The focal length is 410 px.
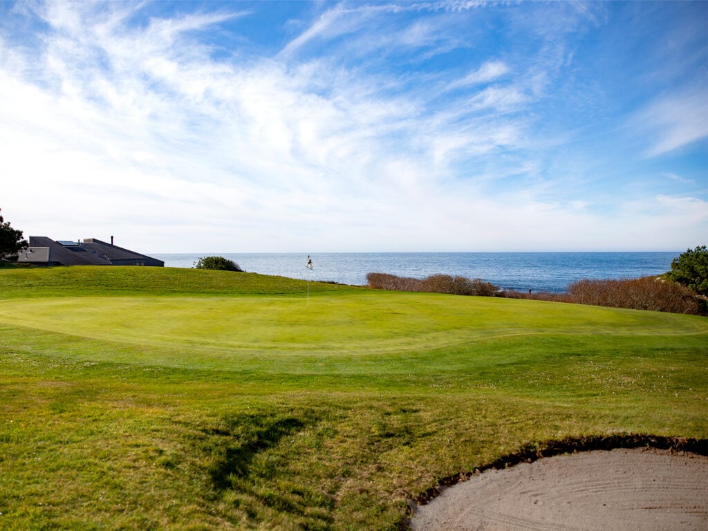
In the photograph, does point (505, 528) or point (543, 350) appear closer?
point (505, 528)

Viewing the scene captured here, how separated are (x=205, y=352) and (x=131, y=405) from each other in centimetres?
496

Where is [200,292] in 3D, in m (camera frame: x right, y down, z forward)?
(-11.52, 1.99, 31.03)

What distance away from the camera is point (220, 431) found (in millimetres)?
6621

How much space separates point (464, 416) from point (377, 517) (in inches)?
129

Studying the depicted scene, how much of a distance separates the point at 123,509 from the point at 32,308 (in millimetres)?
19210

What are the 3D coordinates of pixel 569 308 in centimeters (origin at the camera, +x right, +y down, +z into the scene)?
(1159, 233, 2230)

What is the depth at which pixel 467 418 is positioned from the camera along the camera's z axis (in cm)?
788

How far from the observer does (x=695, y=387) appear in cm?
1046

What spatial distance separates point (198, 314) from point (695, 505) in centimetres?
1700

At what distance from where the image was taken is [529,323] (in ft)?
59.6

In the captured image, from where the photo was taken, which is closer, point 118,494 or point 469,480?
point 118,494

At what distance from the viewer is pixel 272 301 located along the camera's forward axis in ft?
77.9

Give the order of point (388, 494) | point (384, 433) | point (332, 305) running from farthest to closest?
point (332, 305) > point (384, 433) > point (388, 494)

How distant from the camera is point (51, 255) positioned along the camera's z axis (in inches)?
2167

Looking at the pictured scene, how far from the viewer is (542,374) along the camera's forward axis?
11602 mm

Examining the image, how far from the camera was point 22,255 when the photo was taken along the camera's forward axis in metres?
53.6

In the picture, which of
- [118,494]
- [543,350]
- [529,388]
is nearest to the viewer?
[118,494]

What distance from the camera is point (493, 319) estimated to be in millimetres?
18828

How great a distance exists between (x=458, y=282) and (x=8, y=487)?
4463 cm

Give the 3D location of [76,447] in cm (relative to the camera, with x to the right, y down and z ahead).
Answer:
(-376, 246, 561)

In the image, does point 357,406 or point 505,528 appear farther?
point 357,406

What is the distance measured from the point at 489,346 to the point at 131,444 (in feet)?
36.8
